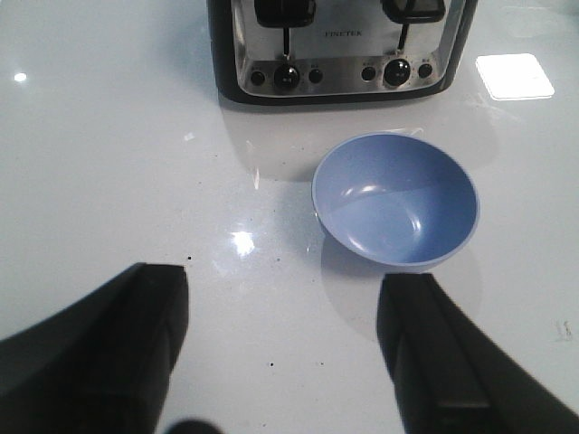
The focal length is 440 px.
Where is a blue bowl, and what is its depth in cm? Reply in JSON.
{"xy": [393, 198], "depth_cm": 41.9}
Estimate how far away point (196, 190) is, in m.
0.434
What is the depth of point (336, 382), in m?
0.329
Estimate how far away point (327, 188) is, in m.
0.391
